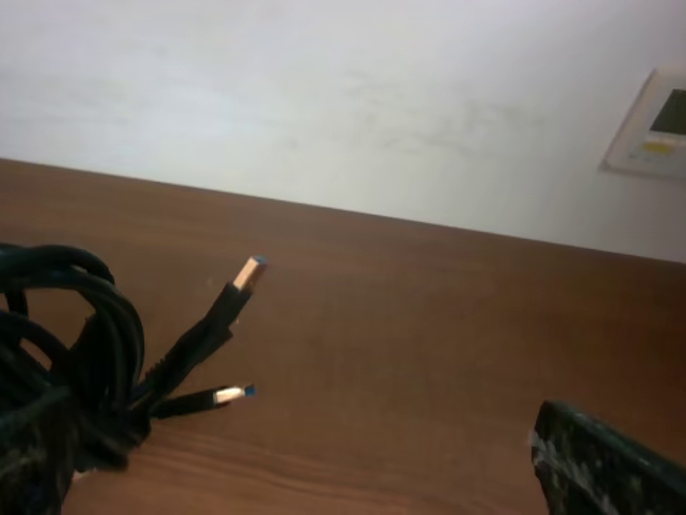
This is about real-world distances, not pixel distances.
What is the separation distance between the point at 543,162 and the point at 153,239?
1.740ft

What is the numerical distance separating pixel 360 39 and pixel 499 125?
8.24 inches

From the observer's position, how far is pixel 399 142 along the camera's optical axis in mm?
633

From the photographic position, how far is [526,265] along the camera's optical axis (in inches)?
26.42

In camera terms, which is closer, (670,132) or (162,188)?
(670,132)

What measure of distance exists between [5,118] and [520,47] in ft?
2.327

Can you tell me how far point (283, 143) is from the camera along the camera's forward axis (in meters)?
0.644

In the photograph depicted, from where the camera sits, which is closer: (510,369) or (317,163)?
(510,369)

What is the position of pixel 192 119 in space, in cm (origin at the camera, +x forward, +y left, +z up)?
(62.8, 20.9, 19.1)

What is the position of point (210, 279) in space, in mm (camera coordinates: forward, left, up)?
(556, 161, -27)

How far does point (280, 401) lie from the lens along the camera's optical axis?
1.463ft

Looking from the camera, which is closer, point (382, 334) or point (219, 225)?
point (382, 334)

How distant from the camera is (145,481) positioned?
0.369 meters

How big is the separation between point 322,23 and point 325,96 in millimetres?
88

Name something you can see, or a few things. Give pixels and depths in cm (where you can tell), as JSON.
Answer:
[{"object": "cables", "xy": [16, 344]}, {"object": "small screen", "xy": [685, 122], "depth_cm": 58.1}]

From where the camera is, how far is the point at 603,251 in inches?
28.52

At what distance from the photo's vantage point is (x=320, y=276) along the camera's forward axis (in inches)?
23.22

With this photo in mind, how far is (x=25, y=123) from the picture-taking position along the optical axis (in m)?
0.645
